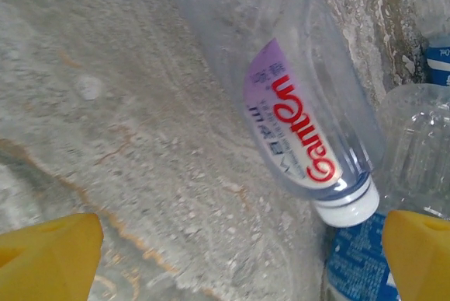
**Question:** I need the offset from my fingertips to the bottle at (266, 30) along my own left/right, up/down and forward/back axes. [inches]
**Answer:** Right 0.4 inches, up 1.9 inches and forward 2.3 inches.

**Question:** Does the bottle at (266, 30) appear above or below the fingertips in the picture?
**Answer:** Above.

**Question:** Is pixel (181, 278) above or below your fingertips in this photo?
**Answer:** Below.

